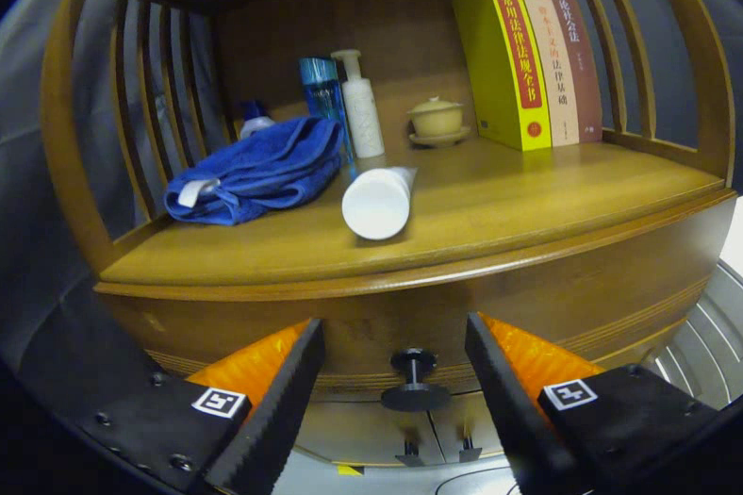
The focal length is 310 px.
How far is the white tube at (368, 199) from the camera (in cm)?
17.6
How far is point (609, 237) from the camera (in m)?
0.145
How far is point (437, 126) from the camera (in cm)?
41.3
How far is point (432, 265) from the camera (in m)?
0.160
